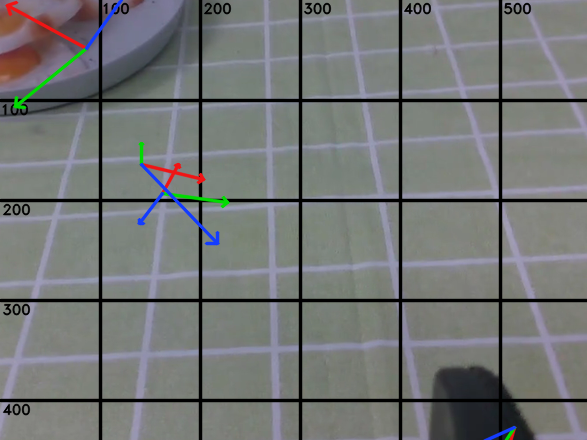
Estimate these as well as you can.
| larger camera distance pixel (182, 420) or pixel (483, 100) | Pixel (483, 100). |
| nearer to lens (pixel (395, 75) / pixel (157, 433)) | Pixel (157, 433). |
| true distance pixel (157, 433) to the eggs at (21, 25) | 27.0 cm. |
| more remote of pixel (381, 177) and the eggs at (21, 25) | The eggs at (21, 25). |
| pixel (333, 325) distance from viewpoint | 29.8 cm. |
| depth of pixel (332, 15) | 46.6 cm. |
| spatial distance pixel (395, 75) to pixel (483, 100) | 4.8 cm. |
